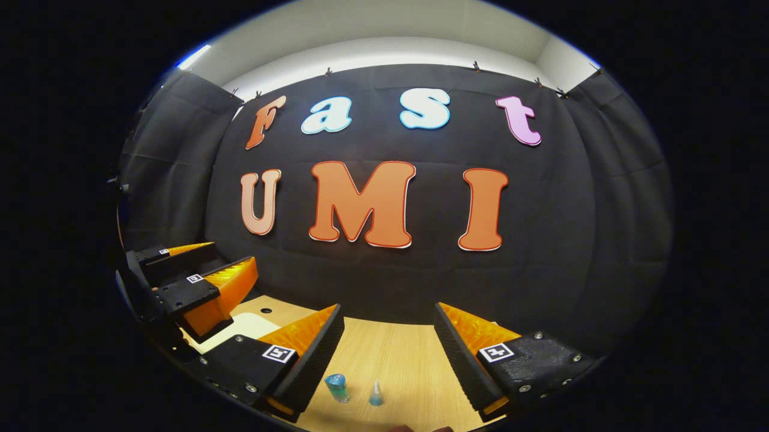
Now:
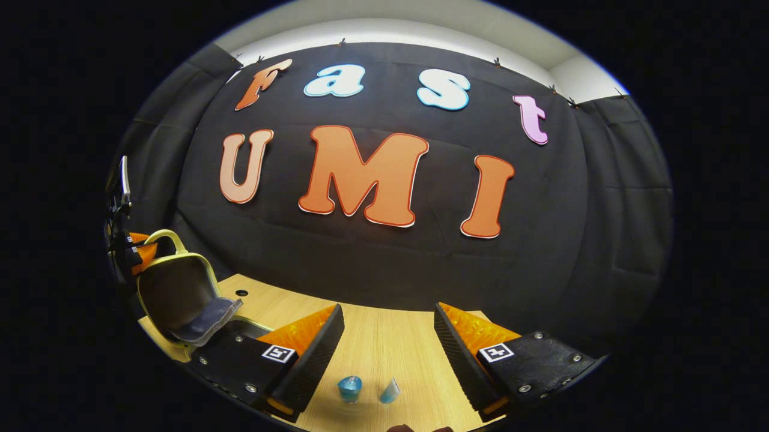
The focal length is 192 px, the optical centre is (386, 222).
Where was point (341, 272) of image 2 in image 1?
[352, 291]
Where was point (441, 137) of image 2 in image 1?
[428, 158]
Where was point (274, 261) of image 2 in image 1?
[294, 283]
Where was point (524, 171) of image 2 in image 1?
[518, 177]
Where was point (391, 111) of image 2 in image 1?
[378, 140]
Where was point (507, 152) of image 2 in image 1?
[497, 161]
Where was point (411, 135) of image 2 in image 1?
[399, 161]
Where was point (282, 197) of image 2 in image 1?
[295, 227]
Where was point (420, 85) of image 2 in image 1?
[402, 108]
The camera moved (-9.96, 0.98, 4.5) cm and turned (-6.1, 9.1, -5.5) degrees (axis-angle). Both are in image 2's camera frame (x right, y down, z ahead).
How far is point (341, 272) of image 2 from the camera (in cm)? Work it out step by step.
Same point in image 1: (352, 291)
Lens distortion: too large to triangulate
Estimated depth ≈ 59.7 cm
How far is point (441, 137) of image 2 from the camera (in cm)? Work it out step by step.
Same point in image 1: (428, 158)
Lens distortion: too large to triangulate
Estimated depth ≈ 50.8 cm
